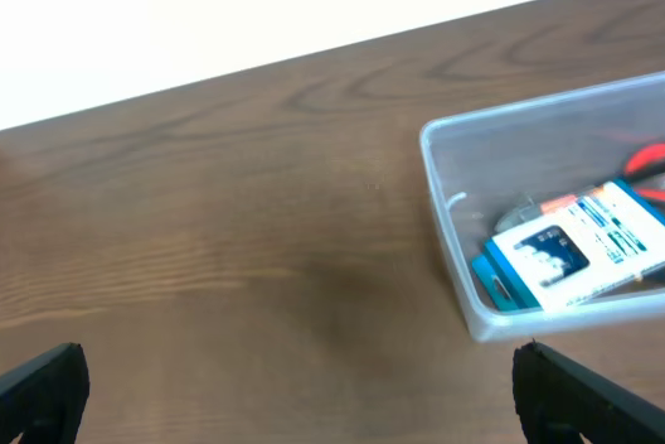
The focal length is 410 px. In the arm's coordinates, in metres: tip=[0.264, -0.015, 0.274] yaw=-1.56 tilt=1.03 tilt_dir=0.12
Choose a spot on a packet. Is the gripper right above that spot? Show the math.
Packet: pixel (588, 249)
Where the gripper would land: (375, 442)
Gap right in the picture: about 0.184 m
Gap up in the picture: about 0.132 m
Picture right, in the arm's axes = (cos(yaw), sin(yaw)) = (cos(-1.56), sin(-1.56)) = (0.011, -1.000)
Picture up, in the arm's axes = (-sin(yaw), cos(yaw)) = (1.000, 0.011)
Move = gap right * picture right + gap up * picture up = 0.184 * (0.011, -1.000) + 0.132 * (1.000, 0.011) = (0.134, -0.183) m
New position = tip + move = (0.264, -0.015) + (0.134, -0.183) = (0.398, -0.198) m
Distance to move = sqrt(0.134^2 + (-0.183)^2) = 0.227 m
Lined up (within 0.02 m)? 0.227 >= 0.02, so no
